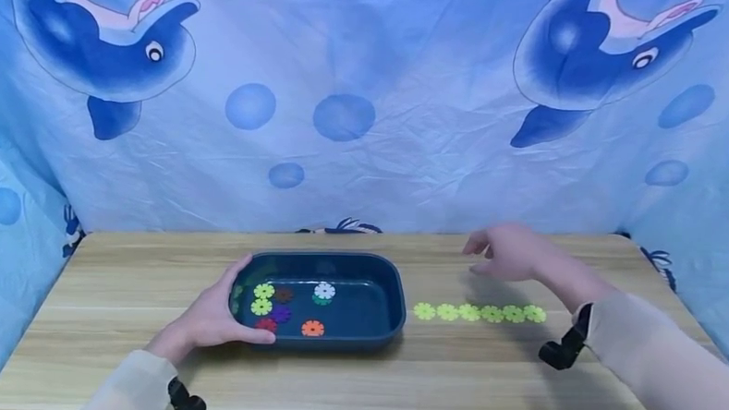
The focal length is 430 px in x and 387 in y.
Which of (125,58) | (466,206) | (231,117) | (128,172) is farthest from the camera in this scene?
(466,206)

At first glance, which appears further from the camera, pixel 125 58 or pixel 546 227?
pixel 546 227

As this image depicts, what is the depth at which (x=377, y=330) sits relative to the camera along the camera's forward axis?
0.632 m

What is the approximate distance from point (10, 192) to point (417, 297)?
25.27 inches

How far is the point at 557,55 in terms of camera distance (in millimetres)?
593

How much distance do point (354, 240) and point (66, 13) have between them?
0.561 m

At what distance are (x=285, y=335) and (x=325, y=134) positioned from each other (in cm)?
33.5

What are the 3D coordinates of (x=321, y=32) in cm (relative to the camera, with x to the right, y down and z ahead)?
(-5.3, -23.1, 52.2)

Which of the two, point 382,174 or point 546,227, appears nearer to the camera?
point 382,174

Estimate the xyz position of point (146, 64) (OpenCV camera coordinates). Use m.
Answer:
(-0.281, -0.203, 0.530)

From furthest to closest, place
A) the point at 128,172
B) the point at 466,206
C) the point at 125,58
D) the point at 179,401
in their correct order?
the point at 466,206 > the point at 128,172 > the point at 125,58 > the point at 179,401

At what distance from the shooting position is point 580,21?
0.567 meters

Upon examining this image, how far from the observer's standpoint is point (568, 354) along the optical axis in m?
0.473

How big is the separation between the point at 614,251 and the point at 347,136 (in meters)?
0.543

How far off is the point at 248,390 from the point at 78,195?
482mm

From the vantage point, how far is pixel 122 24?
49.1 centimetres

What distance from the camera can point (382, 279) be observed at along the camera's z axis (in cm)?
70.0

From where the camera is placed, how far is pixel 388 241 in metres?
0.796

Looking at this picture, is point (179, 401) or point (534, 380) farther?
point (534, 380)

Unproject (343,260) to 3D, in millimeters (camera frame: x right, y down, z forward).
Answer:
(-36, 103, 715)

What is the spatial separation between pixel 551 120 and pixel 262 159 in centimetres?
42.6

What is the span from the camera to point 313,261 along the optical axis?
71.0 cm

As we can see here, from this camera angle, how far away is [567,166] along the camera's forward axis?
2.322 ft
